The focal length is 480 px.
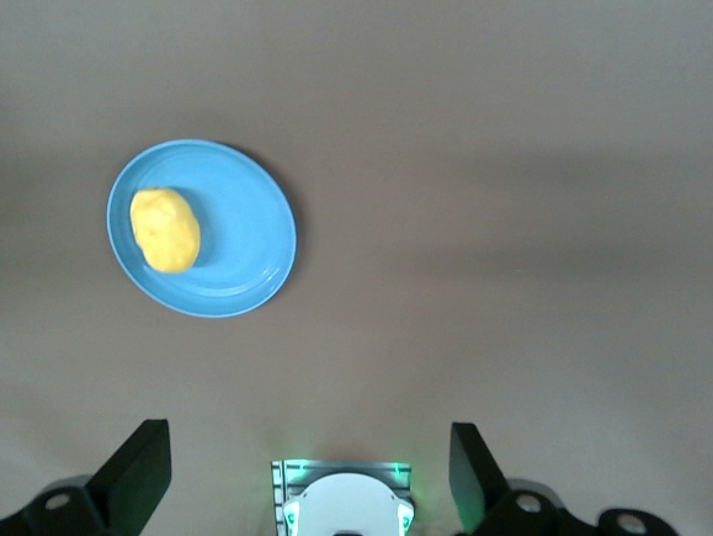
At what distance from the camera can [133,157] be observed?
48.0cm

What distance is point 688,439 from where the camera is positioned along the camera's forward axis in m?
0.62

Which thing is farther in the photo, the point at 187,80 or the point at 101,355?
the point at 101,355

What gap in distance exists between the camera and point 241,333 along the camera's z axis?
1.853 feet

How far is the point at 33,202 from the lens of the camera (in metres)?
0.50

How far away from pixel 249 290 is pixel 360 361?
0.16 m

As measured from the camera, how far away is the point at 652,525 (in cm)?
9.7

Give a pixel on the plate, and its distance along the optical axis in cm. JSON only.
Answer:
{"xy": [246, 245], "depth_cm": 51.5}

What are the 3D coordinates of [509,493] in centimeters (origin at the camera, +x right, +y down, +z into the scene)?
(3.6, 5.3, 11.3)

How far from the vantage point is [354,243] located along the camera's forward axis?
1.689 feet

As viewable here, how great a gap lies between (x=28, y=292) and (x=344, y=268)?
373 millimetres

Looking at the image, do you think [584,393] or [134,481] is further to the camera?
[584,393]

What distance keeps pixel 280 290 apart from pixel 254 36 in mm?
262

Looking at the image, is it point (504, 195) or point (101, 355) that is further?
point (101, 355)

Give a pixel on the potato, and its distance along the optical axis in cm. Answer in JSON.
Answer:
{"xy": [165, 231], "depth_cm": 46.0}

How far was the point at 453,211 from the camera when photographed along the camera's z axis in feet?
1.64

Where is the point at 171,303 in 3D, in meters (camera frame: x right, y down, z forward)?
(-0.208, 0.040, 0.530)

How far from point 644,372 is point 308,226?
1.435 ft

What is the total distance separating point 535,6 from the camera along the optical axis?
0.42 metres
